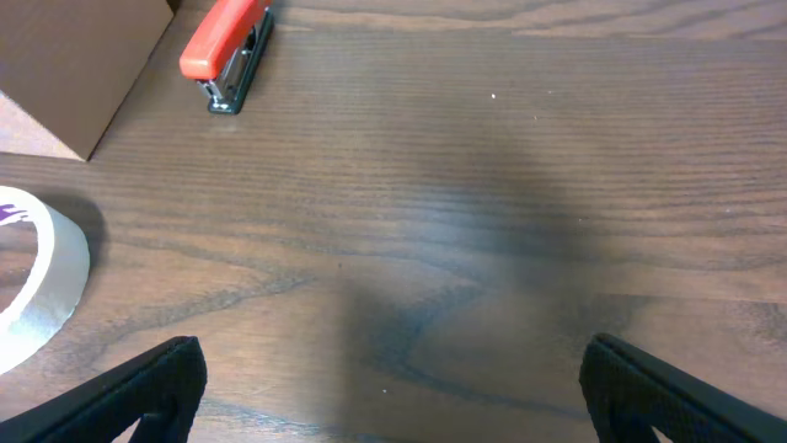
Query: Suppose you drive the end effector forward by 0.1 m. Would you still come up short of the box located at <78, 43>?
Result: Yes.
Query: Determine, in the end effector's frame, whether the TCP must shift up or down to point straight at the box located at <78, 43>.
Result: Shift up.
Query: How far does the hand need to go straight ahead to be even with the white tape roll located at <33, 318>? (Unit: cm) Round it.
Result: Approx. 7 cm.
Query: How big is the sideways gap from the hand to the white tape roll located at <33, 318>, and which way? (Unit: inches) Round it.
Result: From here, 6 in left.
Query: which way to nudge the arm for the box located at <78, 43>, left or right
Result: Left, that's it.
